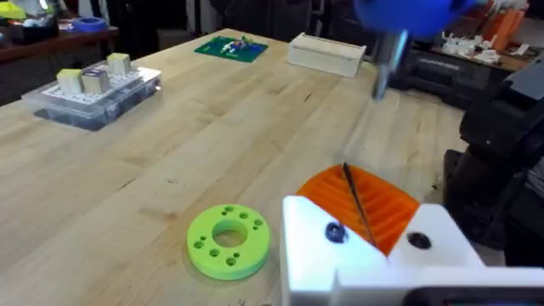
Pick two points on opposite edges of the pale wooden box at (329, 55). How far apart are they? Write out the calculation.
Real size ≈ 20.2 cm
Edges: (289, 47), (360, 62)
Apparent size = √((360 − 289)² + (62 − 47)²) = 73 px
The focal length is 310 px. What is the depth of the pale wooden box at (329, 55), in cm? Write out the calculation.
Distance from the camera = focal length × real size ÷ apparent size = 310 × 20.2 ÷ 73 = 85.8 cm
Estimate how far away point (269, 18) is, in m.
1.971
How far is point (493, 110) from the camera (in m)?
0.350
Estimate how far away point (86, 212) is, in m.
0.371
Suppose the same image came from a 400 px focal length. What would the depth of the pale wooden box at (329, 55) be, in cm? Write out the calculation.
Distance from the camera = focal length × real size ÷ apparent size = 400 × 20.2 ÷ 73 = 110.7 cm
